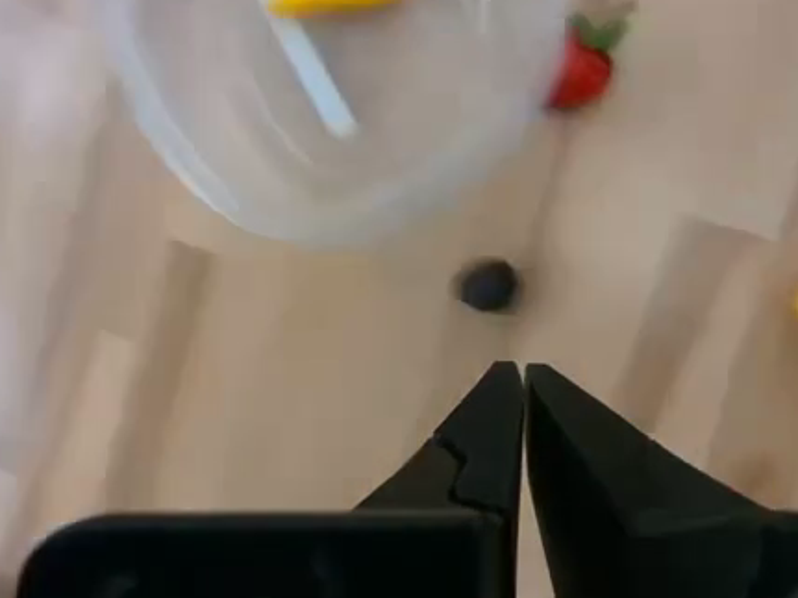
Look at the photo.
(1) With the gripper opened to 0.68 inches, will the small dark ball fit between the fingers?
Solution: No.
